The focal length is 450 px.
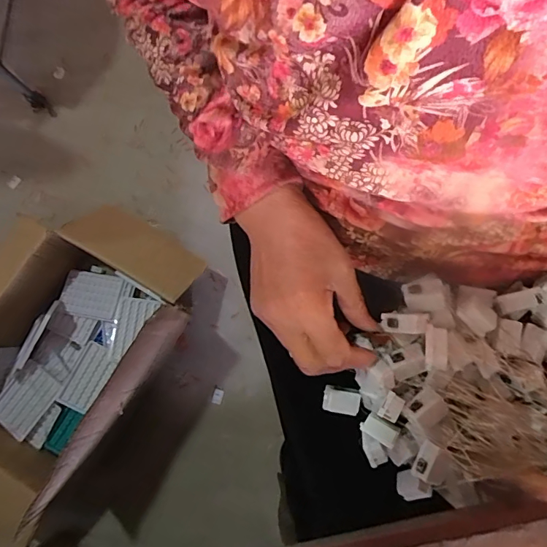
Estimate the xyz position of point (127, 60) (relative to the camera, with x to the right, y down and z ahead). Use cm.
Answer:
(-33.5, -48.9, 100.0)

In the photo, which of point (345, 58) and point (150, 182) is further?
point (150, 182)

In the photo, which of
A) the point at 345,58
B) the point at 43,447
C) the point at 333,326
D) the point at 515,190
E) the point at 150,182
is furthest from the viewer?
the point at 150,182

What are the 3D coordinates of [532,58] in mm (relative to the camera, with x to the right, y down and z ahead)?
(93, -77, 160)

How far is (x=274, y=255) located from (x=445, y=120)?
139 mm

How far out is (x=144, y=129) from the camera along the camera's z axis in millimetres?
1015

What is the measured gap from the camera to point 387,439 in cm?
33.6

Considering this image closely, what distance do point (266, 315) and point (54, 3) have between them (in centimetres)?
117.2

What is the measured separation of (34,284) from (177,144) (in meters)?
0.428

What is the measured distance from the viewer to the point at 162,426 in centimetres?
91.2

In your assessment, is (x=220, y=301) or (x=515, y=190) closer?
(x=515, y=190)

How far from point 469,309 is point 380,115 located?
168mm

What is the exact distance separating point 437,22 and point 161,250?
2.456ft

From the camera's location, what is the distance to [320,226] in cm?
30.0

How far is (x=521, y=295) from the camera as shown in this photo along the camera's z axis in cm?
32.9

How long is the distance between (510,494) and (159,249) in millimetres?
711

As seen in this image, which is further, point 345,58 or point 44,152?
point 44,152

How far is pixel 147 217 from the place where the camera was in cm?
97.8

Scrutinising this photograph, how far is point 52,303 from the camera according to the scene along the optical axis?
0.891m

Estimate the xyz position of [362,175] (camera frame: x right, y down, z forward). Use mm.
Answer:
(48, -53, 241)

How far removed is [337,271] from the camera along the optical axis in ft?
0.976

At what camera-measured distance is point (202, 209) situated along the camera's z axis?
0.959 metres

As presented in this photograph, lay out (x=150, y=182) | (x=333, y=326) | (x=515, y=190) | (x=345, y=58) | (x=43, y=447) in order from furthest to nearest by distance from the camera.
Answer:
(x=150, y=182), (x=43, y=447), (x=333, y=326), (x=515, y=190), (x=345, y=58)
